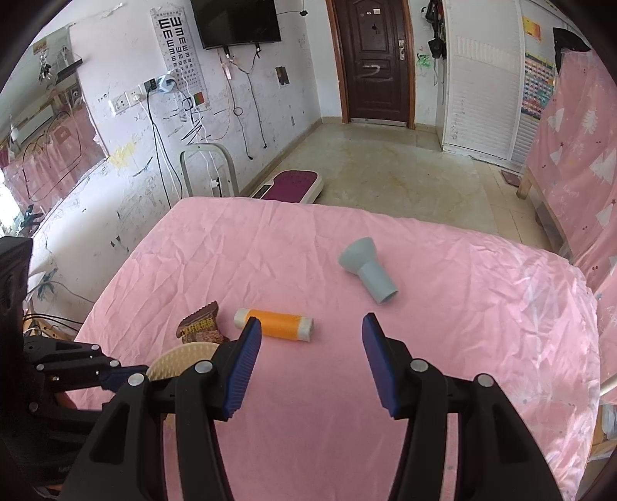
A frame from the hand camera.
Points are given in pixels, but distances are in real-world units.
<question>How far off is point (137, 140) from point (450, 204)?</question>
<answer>They're about 185.1cm apart.</answer>
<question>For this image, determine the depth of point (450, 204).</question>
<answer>136.8cm from the camera.</answer>
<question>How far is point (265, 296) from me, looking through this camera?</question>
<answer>The camera is 19.2cm from point (265, 296).</answer>
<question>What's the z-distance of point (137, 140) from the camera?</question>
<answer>Point (137, 140) sits about 75.7cm away.</answer>
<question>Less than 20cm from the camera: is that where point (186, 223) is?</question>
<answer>No.</answer>
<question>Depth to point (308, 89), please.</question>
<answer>It's about 215.4cm away.</answer>
